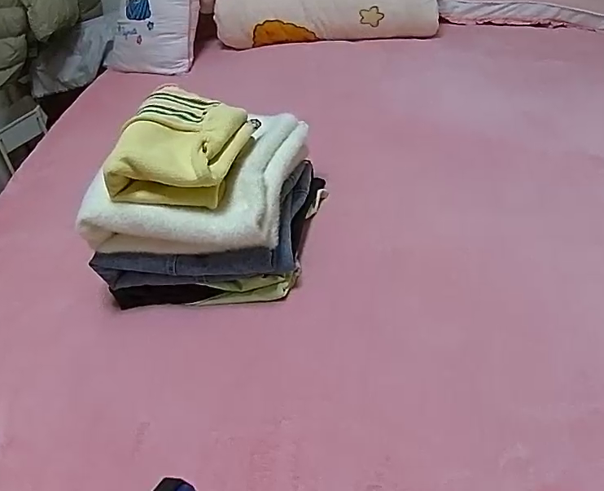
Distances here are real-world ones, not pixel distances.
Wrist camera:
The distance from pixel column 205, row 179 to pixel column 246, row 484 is 12 inches.
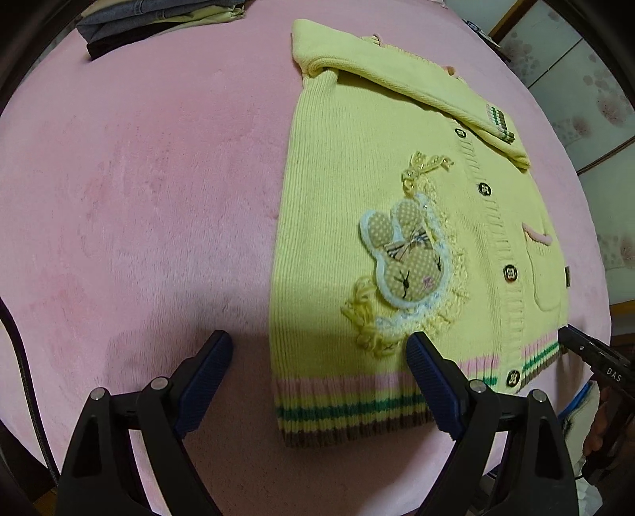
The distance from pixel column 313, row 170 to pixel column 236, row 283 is 3 inches.
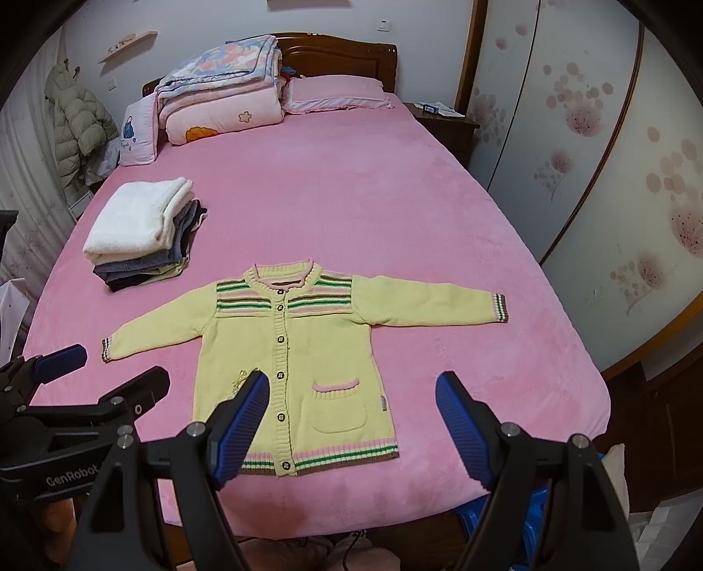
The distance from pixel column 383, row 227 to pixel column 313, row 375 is 15 inches.
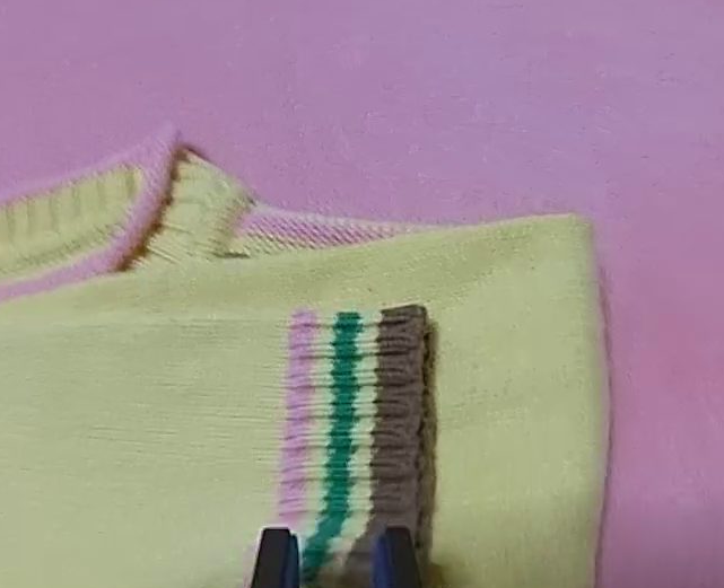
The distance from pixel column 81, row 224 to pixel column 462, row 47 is 5 inches.
